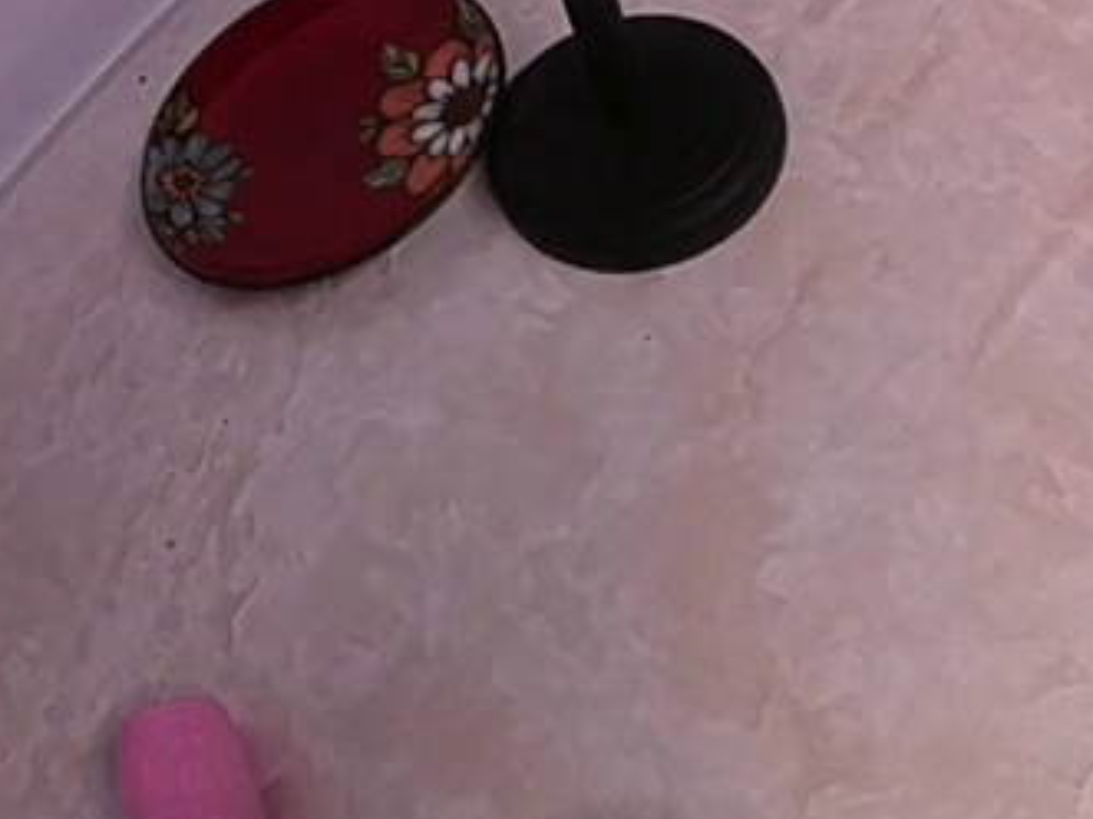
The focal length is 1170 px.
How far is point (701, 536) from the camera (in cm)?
36.2
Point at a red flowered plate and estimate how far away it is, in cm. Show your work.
Location: (328, 120)
Edges: (161, 247), (480, 7)
Size in pixels = √((480 − 161)² + (247 − 7)²) = 399 px
Real size ≈ 16.0 cm
Depth = focal length × real size / size in pixels = 1170 × 16.0 / 399 = 46.9 cm
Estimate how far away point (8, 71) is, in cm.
49.5
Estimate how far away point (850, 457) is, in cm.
36.1
